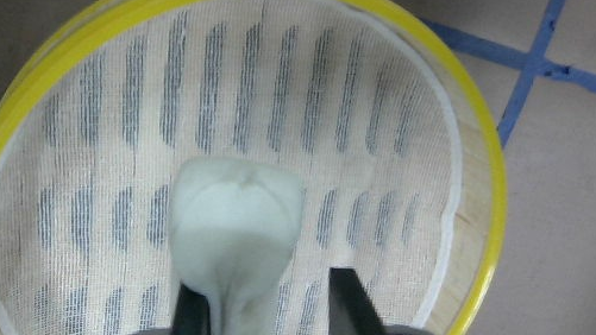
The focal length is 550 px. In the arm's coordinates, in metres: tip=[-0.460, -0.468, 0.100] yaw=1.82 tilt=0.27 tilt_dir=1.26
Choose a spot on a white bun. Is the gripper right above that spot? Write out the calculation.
White bun: pixel (237, 214)
Spot straight below the gripper: (263, 296)
Offset right in the picture: about -0.004 m
Offset up in the picture: about 0.021 m
Picture right, in the arm's axes = (cos(yaw), sin(yaw)) = (cos(1.82), sin(1.82)) = (-0.247, 0.969)
Picture up, in the arm's axes = (-sin(yaw), cos(yaw)) = (-0.969, -0.247)
Move = offset right * picture right + offset up * picture up = -0.004 * (-0.247, 0.969) + 0.021 * (-0.969, -0.247) = (-0.019, -0.009) m
Goal = tip + move = (-0.460, -0.468) + (-0.019, -0.009) = (-0.479, -0.477) m
Distance to move = sqrt((-0.019)^2 + (-0.009)^2) = 0.021 m
Lined up (within 0.02 m)? 0.021 >= 0.02, so no
